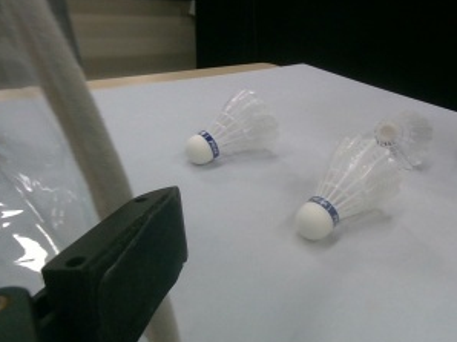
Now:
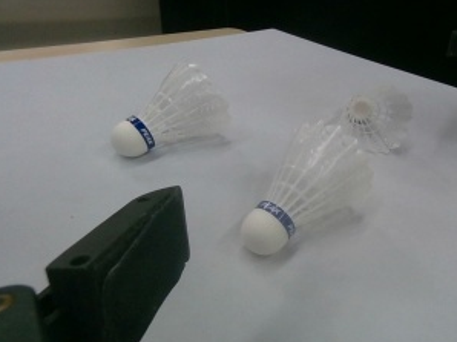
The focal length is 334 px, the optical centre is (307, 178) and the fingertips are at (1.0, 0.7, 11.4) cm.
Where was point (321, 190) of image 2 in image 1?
[359, 190]
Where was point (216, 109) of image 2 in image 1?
[269, 127]
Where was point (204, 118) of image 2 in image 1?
[259, 134]
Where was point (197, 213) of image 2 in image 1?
[256, 208]
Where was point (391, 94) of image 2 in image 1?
[414, 118]
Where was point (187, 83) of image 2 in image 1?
[247, 105]
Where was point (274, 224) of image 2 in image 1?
[323, 214]
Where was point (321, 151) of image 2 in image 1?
[359, 158]
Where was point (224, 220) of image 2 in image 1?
[279, 213]
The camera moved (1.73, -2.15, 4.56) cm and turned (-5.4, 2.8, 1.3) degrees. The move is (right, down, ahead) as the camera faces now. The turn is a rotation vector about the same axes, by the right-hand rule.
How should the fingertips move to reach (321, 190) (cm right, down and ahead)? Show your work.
Same point in image 1: (359, 190)
Lens distortion: small
Corrected for the turn = (359, 190) rotated by (5.4, -2.8, -1.3) degrees = (342, 158)
Shift in y = 158 − 190 = -32 px
Pixels from centre = 158 − 178 = -20 px
Depth = (focal length × move down − pixels from centre × move ahead) ÷ shift = (334 × (-2.15) − (-20) × 4.56) ÷ (-32) = (-718.1 − (-91.2)) ÷ (-32) = -626.9 ÷ (-32) = 19.6 cm
Right of the camera = (x − centre x) × depth ÷ focal length = (321 − 307) × 19.6 ÷ 334 = 0.8 cm
Down from the camera = (y − centre y) × depth ÷ focal length = (190 − 178) × 19.6 ÷ 334 = 0.7 cm
From the fingertips = (right, down, depth) − fingertips = (0.8, 0.7, 19.6) − (1.0, 0.7, 11.4) = (-0.2, 0.0, 8.2) cm
Would the fingertips close on that exact spot? no
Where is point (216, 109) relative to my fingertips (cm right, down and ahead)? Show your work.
Same point in image 1: (269, 127)
Lens distortion: small
Corrected for the turn = (269, 127) rotated by (5.4, -2.8, -1.3) degrees = (250, 95)
Shift in x = 250 − 216 = 34 px
Pixels from centre = 250 − 307 = -57 px
Depth = (focal length × move right − pixels from centre × move ahead) ÷ shift = (334 × 1.73 − (-57) × 4.56) ÷ 34 = (577.82 − (-259.92)) ÷ 34 = 837.74 ÷ 34 = 24.6 cm
Right of the camera = (x − centre x) × depth ÷ focal length = (216 − 307) × 24.6 ÷ 334 = -6.7 cm
Down from the camera = (y − centre y) × depth ÷ focal length = (109 − 178) × 24.6 ÷ 334 = -5.1 cm
From the fingertips = (right, down, depth) − fingertips = (-6.7, -5.1, 24.6) − (1.0, 0.7, 11.4) = (-7.7, -5.8, 13.2) cm
Would the fingertips close on that exact spot? no
